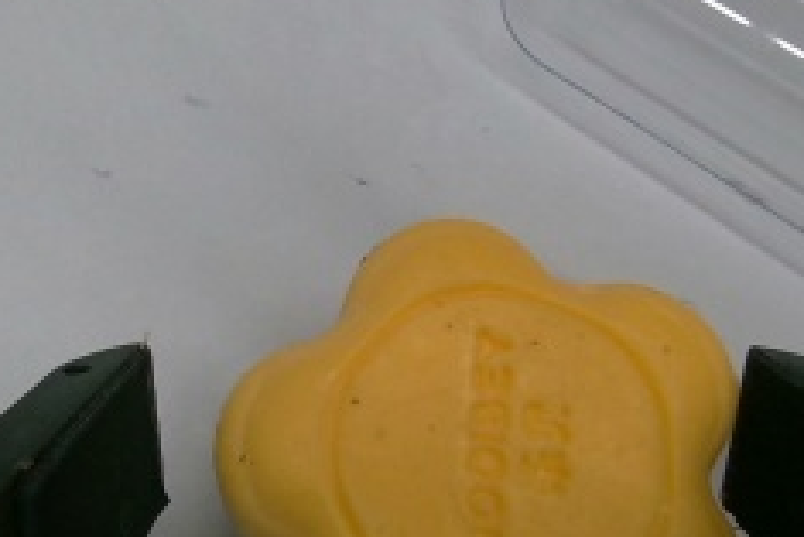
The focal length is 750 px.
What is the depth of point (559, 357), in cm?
8.5
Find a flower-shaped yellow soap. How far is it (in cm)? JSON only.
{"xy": [467, 446], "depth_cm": 8.2}
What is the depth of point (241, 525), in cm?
8.7
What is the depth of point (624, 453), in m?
0.082
